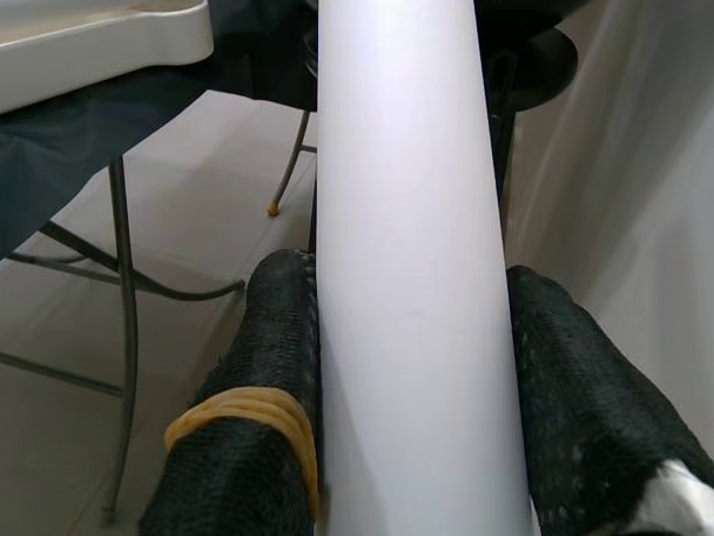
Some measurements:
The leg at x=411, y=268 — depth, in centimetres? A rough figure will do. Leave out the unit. 8
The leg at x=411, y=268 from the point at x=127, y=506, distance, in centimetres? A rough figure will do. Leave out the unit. 93
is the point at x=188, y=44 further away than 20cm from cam Yes.
